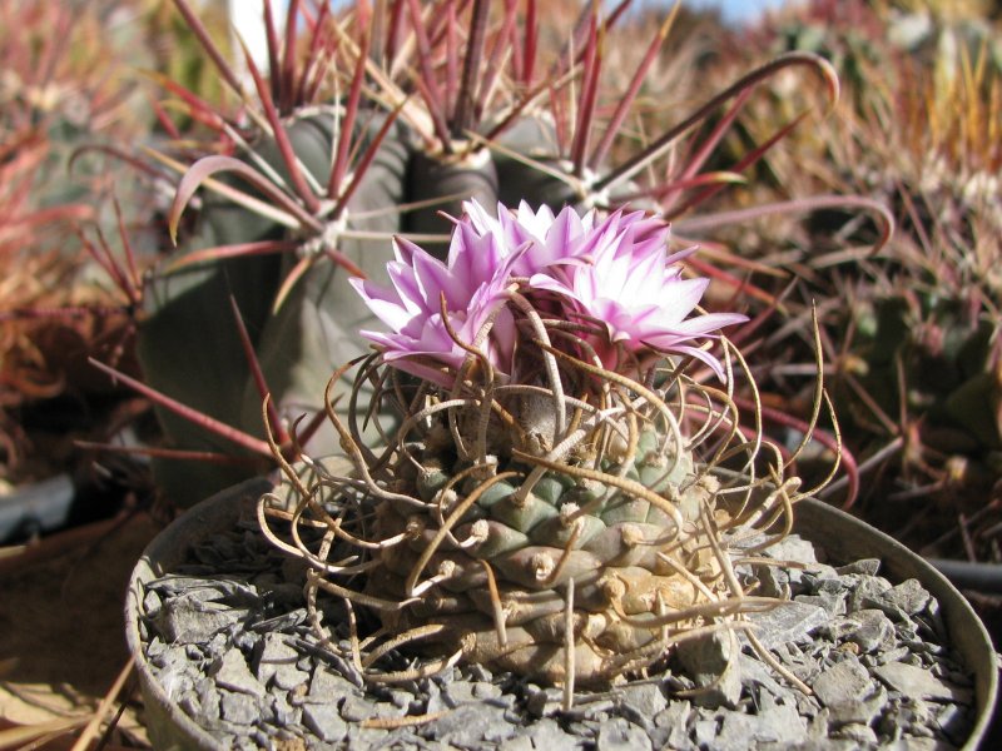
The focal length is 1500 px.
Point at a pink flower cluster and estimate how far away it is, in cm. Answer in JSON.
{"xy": [532, 265], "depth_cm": 19.0}
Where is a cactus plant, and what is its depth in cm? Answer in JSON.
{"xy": [536, 457], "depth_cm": 18.1}
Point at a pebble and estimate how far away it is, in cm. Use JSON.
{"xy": [919, 682], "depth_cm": 19.1}
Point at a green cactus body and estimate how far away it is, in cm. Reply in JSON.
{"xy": [532, 541], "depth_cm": 18.5}
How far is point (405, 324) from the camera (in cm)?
18.9
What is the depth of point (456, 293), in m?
0.19
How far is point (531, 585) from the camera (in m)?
0.18
